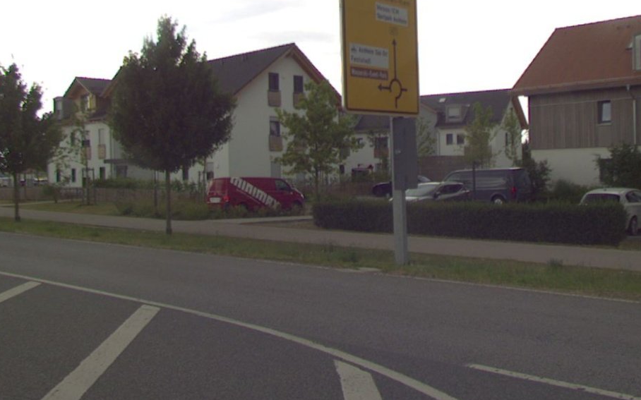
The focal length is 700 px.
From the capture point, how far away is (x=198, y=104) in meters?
22.5

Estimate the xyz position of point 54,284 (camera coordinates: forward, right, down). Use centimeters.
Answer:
(1025, -378, 116)

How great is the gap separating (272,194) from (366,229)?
36.2ft

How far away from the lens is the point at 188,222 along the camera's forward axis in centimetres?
3159

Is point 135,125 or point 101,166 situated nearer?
point 135,125

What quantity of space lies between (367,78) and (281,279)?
5012 mm

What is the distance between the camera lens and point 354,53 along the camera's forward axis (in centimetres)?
1368

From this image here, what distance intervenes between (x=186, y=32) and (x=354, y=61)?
11492mm

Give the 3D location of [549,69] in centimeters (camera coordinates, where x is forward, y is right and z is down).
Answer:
(3750, 1244, -686)

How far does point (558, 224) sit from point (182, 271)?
475 inches

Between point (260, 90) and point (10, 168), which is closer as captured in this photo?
point (10, 168)

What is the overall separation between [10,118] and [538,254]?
2351 centimetres

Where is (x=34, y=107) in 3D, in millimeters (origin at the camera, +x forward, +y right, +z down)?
(31030, -12444, -3934)

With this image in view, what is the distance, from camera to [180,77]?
2224 cm

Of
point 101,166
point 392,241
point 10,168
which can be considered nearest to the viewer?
point 392,241

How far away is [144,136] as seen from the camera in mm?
21967

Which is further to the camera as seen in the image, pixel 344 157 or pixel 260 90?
pixel 260 90

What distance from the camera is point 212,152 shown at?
24012mm

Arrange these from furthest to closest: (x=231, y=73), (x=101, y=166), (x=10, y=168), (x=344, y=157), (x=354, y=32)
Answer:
(x=101, y=166) → (x=231, y=73) → (x=10, y=168) → (x=344, y=157) → (x=354, y=32)

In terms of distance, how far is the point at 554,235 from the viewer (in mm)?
19835

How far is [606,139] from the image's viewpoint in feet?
112

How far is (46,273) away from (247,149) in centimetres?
3349

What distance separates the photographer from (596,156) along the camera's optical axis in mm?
34739
